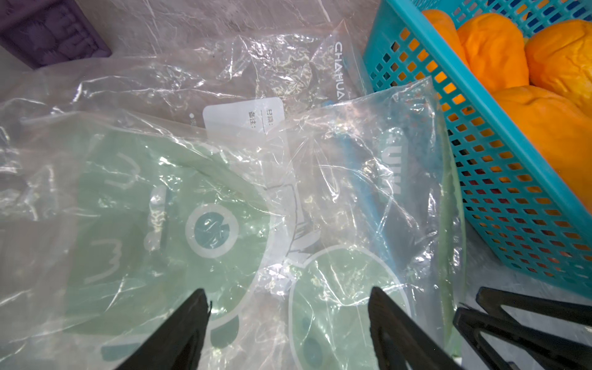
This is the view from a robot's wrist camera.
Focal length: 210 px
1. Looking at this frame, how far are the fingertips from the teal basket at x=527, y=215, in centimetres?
21.6
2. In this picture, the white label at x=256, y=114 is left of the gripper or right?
left
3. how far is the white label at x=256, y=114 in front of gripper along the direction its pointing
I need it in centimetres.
13.4
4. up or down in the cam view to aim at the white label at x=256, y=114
up
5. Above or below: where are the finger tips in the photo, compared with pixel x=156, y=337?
above
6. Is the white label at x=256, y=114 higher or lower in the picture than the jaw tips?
higher
